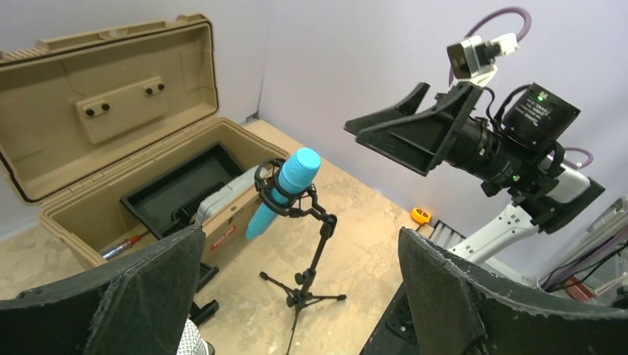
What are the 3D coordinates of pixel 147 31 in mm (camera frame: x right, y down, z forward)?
(-310, -269, 568)

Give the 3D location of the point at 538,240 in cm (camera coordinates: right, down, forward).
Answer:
(56.7, 15.6, 81.2)

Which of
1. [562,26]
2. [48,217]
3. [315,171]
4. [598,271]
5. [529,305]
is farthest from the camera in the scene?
[598,271]

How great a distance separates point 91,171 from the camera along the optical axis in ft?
1.943

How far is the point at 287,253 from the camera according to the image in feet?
2.536

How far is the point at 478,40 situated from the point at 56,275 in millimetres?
825

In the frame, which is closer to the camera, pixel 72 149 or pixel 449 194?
pixel 72 149

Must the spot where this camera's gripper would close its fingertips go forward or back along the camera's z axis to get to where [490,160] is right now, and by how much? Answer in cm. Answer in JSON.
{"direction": "forward", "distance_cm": 21.3}

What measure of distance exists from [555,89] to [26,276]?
1.134 m

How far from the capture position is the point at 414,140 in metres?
0.324

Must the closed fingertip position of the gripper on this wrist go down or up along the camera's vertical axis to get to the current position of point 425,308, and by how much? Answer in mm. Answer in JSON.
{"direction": "down", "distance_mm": 20}

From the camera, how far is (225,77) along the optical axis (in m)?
0.953

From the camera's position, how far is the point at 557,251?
0.800m

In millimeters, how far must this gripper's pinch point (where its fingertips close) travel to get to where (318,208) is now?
325

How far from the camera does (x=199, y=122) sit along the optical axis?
783 millimetres

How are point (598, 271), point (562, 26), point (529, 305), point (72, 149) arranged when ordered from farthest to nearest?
1. point (598, 271)
2. point (562, 26)
3. point (72, 149)
4. point (529, 305)

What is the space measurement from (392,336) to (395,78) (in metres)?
0.625

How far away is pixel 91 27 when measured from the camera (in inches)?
23.49

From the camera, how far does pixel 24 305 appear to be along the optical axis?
0.198 ft

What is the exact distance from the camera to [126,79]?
0.601 metres

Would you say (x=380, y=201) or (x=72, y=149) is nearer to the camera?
(x=72, y=149)

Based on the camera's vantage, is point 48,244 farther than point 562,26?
Yes

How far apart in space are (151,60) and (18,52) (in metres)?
0.221

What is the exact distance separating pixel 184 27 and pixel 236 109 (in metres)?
0.448

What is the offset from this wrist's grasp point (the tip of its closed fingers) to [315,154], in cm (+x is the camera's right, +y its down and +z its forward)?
(0.3, -5.9, 27.4)

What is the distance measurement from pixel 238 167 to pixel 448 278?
0.776 metres

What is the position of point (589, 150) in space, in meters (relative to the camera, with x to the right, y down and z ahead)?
(0.588, -0.065, 0.683)
